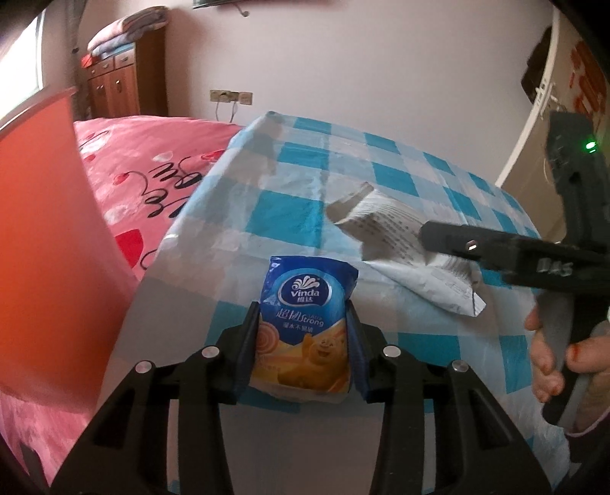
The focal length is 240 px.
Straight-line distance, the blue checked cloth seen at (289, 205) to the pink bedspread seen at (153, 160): 413mm.
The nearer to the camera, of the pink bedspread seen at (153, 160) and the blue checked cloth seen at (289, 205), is the blue checked cloth.
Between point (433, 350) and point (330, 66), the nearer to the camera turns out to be point (433, 350).
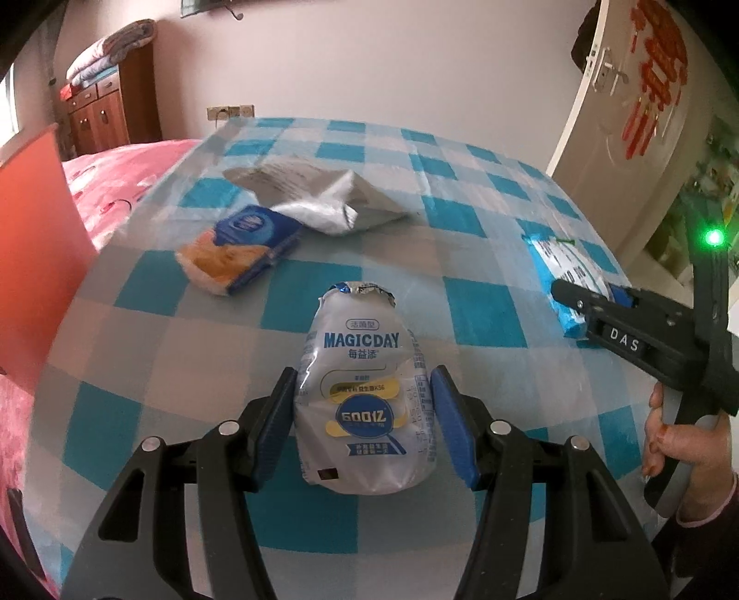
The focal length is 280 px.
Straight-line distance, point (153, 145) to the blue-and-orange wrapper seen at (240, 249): 759mm.
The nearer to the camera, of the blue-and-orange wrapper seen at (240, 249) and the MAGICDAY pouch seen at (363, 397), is the MAGICDAY pouch.
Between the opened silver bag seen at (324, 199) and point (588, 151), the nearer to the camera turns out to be the opened silver bag seen at (324, 199).
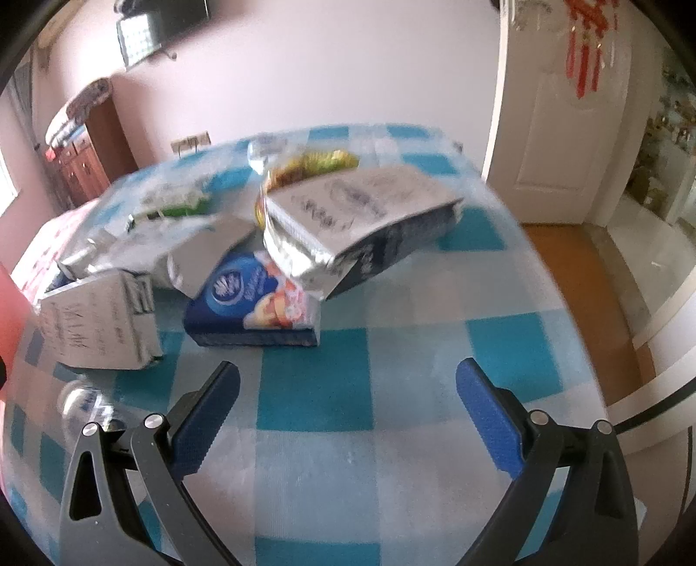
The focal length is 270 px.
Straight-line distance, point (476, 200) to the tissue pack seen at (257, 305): 198mm.
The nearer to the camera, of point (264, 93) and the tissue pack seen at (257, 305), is the tissue pack seen at (257, 305).
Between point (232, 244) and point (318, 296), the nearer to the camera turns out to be point (318, 296).
